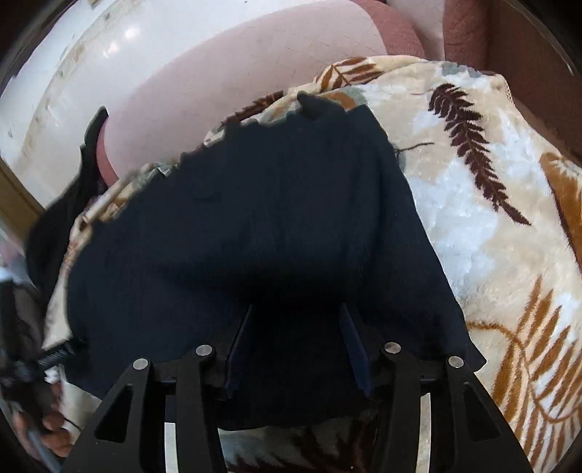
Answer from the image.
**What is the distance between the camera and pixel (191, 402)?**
approximately 0.049 m

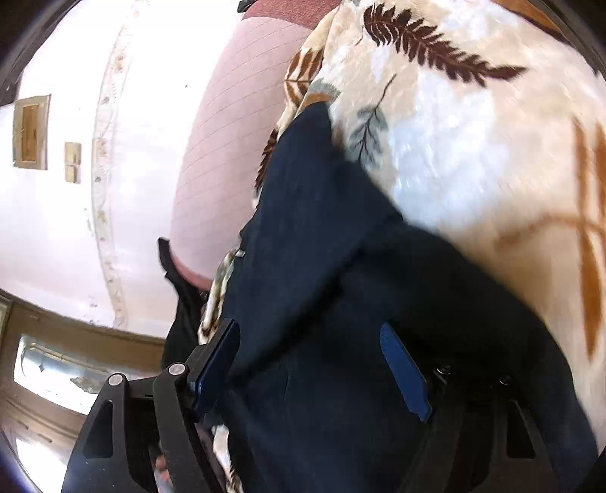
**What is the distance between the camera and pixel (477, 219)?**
approximately 0.082 m

